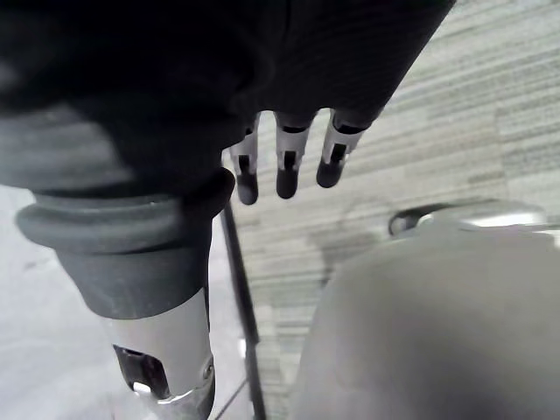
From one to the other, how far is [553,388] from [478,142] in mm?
444

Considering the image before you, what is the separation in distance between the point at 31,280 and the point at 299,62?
36.8 centimetres

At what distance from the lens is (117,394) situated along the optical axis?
0.35m

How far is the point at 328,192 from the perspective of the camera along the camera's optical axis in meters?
0.57

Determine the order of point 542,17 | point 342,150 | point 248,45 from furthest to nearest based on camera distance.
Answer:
point 542,17 > point 342,150 > point 248,45

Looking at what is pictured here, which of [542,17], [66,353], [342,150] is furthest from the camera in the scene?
[542,17]

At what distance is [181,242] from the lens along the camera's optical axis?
2.40 inches

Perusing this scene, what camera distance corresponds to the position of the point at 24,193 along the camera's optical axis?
0.30 metres

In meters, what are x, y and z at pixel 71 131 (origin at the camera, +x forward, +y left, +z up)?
(0.041, 0.031, 0.013)

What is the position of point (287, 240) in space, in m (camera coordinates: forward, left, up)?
(0.617, -0.032, -0.053)

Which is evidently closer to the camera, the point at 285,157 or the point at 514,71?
the point at 285,157

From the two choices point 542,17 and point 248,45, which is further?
point 542,17

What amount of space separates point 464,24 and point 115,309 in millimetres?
648

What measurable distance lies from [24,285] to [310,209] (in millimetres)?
475

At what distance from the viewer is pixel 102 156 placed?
44mm

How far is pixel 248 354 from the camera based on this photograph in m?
0.64

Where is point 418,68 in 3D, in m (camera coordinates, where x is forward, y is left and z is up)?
(0.491, -0.267, 0.274)

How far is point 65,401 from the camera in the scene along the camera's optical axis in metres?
0.29

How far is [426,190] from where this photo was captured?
497mm

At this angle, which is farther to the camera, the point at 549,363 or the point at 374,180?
the point at 374,180

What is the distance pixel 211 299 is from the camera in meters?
0.55

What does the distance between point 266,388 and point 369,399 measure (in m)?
0.61

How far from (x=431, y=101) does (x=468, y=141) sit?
0.319ft
